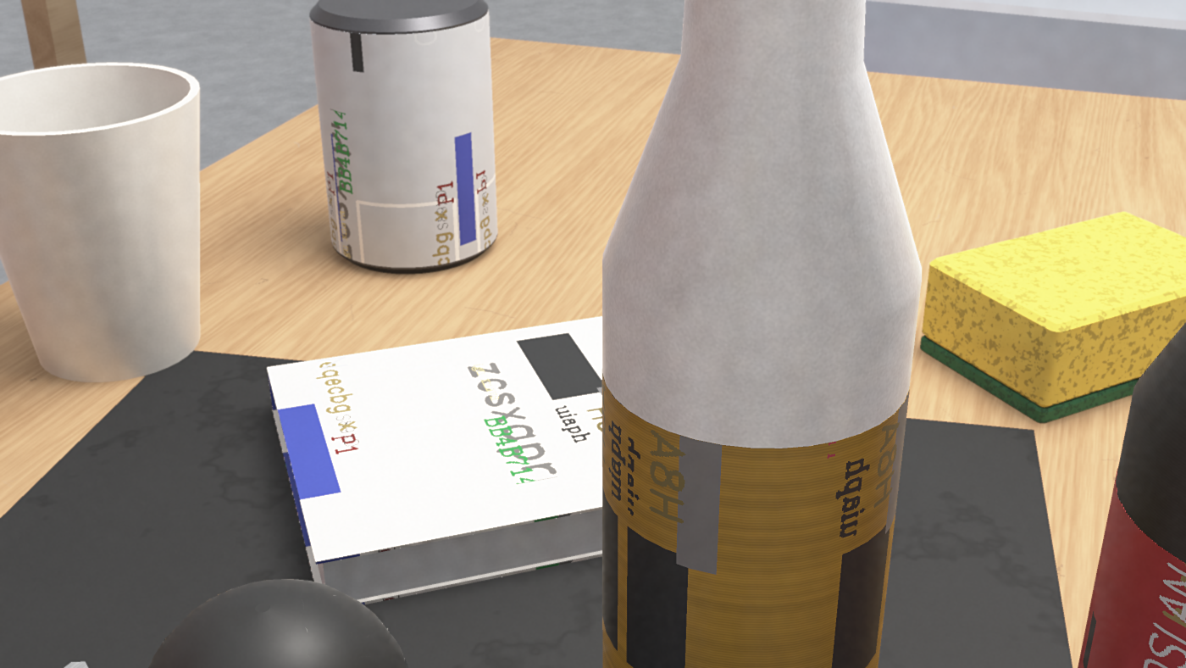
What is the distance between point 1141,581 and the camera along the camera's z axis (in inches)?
9.42

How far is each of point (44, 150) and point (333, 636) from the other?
24.0 cm

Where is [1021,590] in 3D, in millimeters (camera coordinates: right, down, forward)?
(122, 73, 391)

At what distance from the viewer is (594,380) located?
0.466 m

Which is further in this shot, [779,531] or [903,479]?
[903,479]

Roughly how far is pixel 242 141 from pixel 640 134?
219.3 cm

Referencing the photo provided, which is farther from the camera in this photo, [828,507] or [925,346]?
[925,346]

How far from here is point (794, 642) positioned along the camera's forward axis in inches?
10.37

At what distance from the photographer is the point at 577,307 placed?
55.9 cm

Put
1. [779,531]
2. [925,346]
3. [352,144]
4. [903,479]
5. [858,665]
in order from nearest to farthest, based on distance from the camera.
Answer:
[779,531] < [858,665] < [903,479] < [925,346] < [352,144]

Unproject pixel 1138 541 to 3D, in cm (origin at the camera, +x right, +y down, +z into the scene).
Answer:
(9.5, 3.6, 23.9)

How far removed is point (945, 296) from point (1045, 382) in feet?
0.174

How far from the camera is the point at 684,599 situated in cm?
26.3

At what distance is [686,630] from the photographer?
0.265 m

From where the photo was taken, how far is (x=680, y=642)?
10.54 inches

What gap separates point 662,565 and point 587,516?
0.139 meters

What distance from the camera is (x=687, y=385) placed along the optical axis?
0.242 meters
